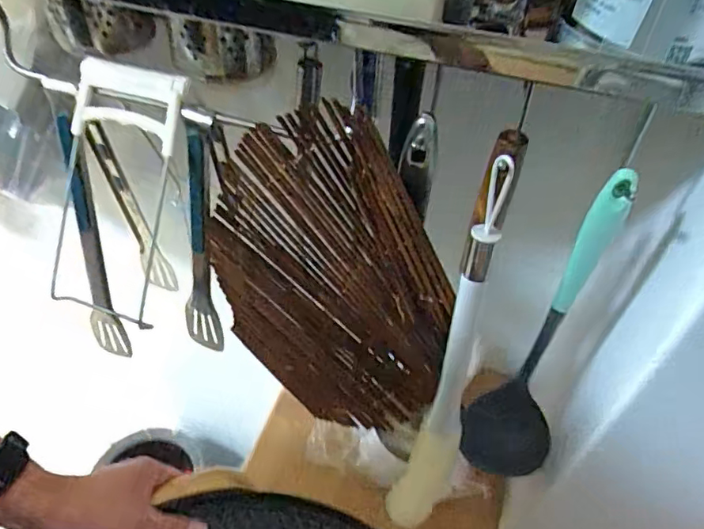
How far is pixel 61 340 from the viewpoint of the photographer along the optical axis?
1.004 metres

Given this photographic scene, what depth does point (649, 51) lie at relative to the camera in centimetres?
26.9

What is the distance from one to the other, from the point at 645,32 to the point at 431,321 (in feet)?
0.763

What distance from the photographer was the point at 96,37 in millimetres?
410

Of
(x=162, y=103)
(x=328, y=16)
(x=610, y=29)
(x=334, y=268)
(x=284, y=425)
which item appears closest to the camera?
(x=610, y=29)

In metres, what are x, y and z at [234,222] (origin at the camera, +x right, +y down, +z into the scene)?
(-0.090, -0.032, 0.413)

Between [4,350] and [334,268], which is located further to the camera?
[4,350]

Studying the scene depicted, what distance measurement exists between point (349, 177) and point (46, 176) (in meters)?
0.363

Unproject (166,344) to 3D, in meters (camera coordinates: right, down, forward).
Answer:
(-0.352, 0.151, 1.024)

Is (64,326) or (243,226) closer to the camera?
(243,226)

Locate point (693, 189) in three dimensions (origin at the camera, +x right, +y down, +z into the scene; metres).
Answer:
(0.212, -0.047, 0.336)

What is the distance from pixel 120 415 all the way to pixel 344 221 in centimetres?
87.4

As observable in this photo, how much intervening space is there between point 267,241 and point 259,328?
0.100 metres

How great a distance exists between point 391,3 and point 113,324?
397 millimetres

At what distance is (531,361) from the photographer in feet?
1.469

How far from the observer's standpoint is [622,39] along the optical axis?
0.275 m

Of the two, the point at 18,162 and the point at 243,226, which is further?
the point at 18,162

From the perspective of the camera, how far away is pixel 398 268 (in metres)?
0.398

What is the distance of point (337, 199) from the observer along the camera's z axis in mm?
379

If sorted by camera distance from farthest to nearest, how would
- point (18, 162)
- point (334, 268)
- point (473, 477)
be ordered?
point (473, 477) > point (18, 162) > point (334, 268)

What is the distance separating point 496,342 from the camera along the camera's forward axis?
24.08 inches

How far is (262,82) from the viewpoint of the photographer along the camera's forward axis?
15.22 inches

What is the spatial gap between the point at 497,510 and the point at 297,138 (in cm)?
46.9
